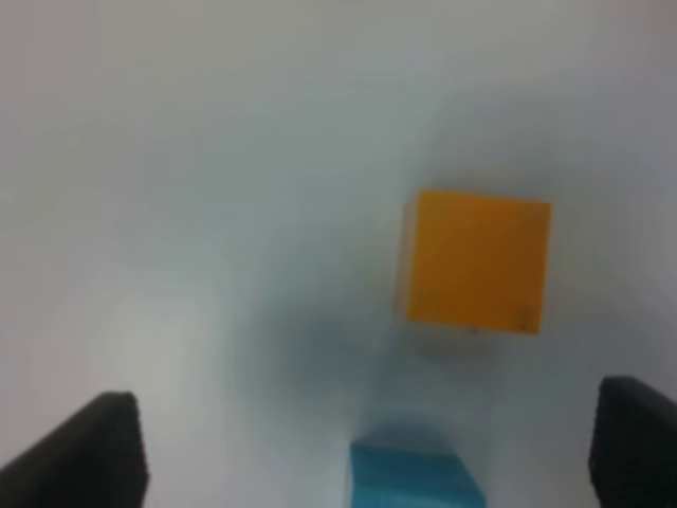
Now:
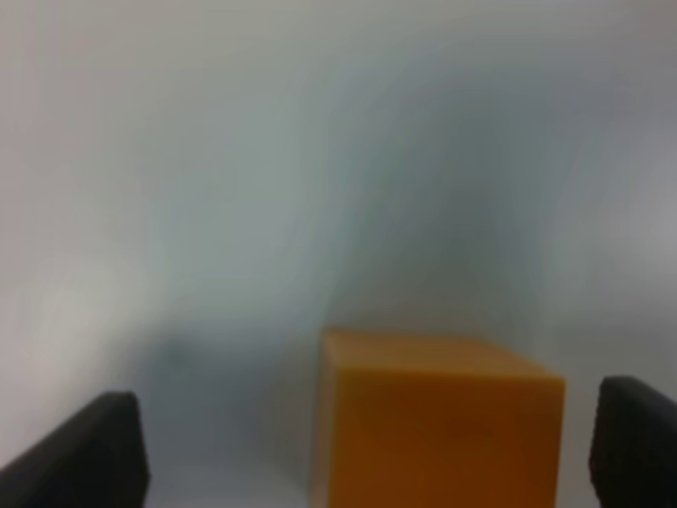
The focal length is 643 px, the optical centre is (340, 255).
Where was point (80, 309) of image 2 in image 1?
[250, 183]
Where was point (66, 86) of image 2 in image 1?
[247, 48]
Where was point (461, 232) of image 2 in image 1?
[488, 144]
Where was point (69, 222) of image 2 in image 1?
[245, 130]
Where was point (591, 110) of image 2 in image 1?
[576, 67]
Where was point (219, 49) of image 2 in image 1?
[338, 27]
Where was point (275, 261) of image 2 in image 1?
[368, 159]
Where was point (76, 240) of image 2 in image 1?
[249, 141]
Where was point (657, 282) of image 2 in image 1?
[620, 180]
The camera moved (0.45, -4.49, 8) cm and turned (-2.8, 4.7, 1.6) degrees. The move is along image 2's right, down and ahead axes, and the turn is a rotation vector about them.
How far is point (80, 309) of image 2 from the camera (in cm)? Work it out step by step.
Same point in image 1: (250, 183)
Lens distortion: small
Corrected for the turn = (250, 183) rotated by (2.8, -4.7, -1.6) degrees = (192, 153)
Disparity in y = 153 - 309 = -156 px
Pixels from centre = 153 - 255 = -102 px
Depth = (focal length * move down - pixels from centre * move ahead) / disparity = (643 * (-4.49) - (-102) * 8) / (-156) = (-2887.07 - (-816)) / (-156) = -2071.07 / (-156) = 13.3 cm
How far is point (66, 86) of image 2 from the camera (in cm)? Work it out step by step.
Same point in image 1: (247, 48)
Lens distortion: small
Corrected for the turn = (247, 48) rotated by (2.8, -4.7, -1.6) degrees = (184, 13)
Disparity in x = 184 - 66 = 118 px
Pixels from centre = 184 - 340 = -156 px
Depth = (focal length * move right - pixels from centre * move ahead) / disparity = (643 * 0.45 - (-156) * 8) / 118 = (289.35 - (-1248)) / 118 = 1537.35 / 118 = 13.0 cm
